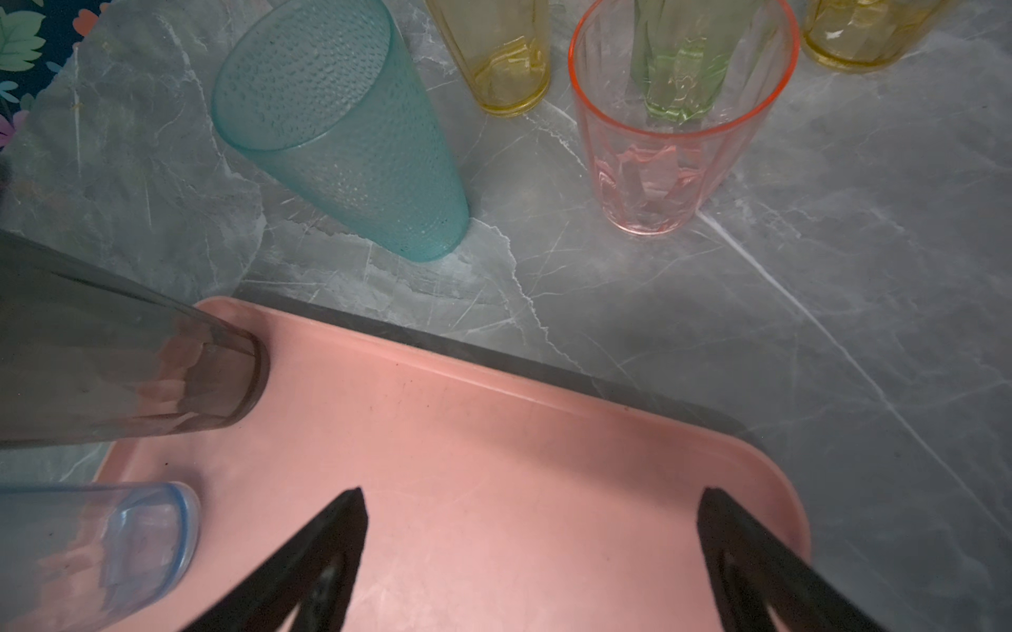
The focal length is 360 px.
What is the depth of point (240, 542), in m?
0.203
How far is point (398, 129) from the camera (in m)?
0.144
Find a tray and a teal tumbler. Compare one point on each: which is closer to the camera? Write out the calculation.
Tray: pixel (532, 488), depth ≈ 18.2 cm
Teal tumbler: pixel (335, 141), depth ≈ 12.8 cm
Depths: 12.8 < 18.2
Closer: teal tumbler
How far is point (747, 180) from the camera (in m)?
0.212
